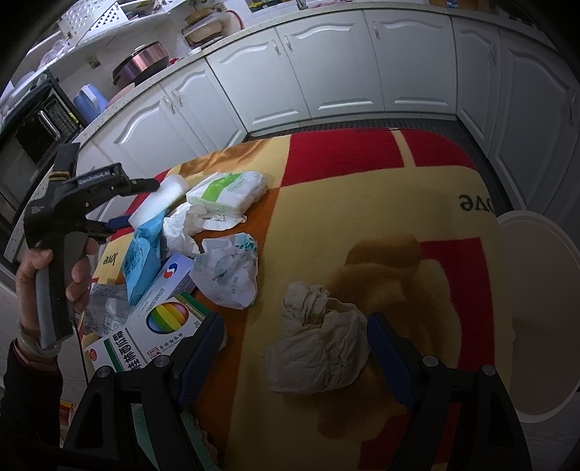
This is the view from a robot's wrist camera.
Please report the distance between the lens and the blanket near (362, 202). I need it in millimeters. 178
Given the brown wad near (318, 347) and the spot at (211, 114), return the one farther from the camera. spot at (211, 114)
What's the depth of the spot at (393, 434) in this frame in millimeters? 90
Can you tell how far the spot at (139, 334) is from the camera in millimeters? 121
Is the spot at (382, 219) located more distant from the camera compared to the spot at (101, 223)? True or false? False
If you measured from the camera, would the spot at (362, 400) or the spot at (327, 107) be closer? spot at (362, 400)
